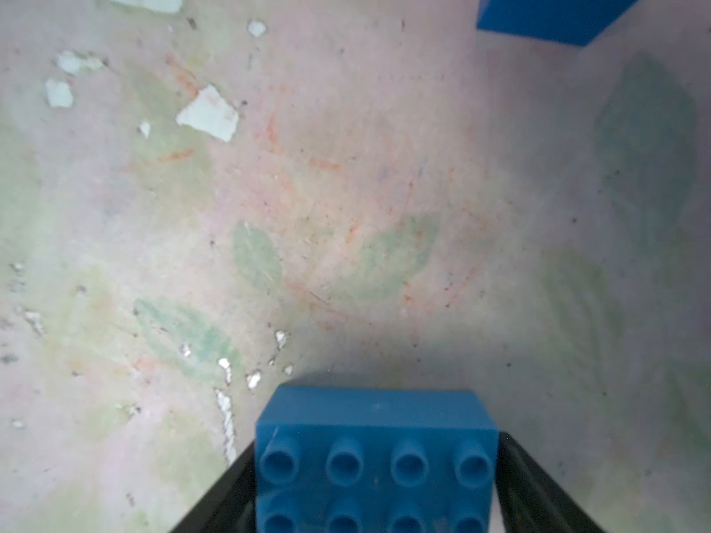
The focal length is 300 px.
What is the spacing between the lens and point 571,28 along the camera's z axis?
77 millimetres

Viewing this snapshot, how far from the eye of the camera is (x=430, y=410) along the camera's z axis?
82mm

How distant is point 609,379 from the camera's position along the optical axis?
3.58 inches

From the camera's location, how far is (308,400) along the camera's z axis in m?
0.09

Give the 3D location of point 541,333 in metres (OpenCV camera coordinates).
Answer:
(0.059, 0.020, 0.090)

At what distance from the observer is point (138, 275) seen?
0.309 ft

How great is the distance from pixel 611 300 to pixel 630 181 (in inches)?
1.33

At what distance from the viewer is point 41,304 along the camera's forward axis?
96 millimetres

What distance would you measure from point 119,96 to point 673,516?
21.6cm

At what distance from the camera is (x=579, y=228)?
0.285 ft

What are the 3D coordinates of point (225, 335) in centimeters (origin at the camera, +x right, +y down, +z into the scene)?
(-4.0, 2.0, 9.5)

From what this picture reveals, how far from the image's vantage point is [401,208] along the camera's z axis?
89mm

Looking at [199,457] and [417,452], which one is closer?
[417,452]

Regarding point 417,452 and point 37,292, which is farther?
point 37,292

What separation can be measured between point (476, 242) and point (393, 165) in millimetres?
33

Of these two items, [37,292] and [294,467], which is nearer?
[294,467]

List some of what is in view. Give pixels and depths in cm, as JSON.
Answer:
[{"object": "blue eight-stud brick", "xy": [376, 442], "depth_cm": 7.5}]

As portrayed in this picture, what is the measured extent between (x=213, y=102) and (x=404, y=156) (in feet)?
0.18
